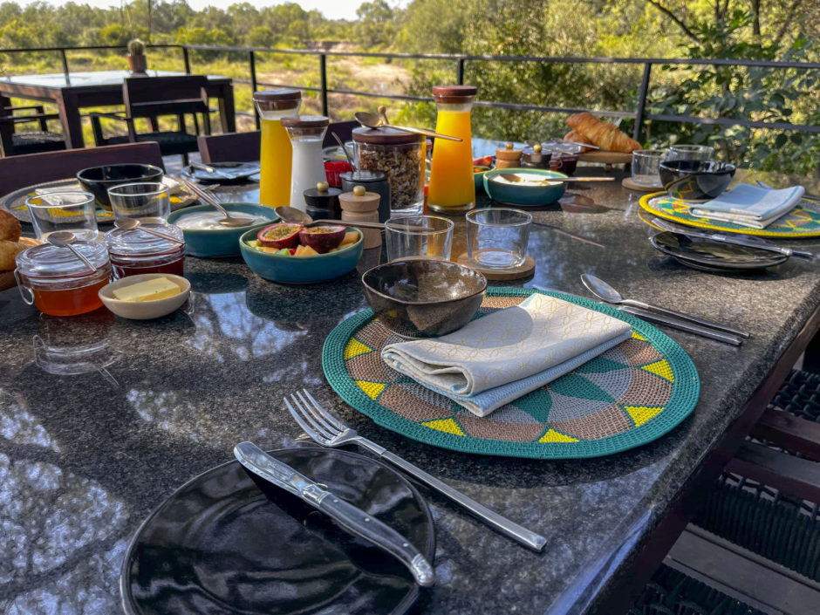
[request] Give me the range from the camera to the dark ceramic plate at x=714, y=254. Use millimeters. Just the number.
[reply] 1131
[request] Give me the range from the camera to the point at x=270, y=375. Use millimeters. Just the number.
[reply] 817
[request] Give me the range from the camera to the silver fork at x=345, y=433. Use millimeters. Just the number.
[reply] 709
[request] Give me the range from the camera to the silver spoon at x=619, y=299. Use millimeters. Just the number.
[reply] 969
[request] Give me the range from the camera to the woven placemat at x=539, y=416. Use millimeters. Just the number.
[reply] 728
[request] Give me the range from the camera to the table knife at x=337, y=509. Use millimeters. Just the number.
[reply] 603
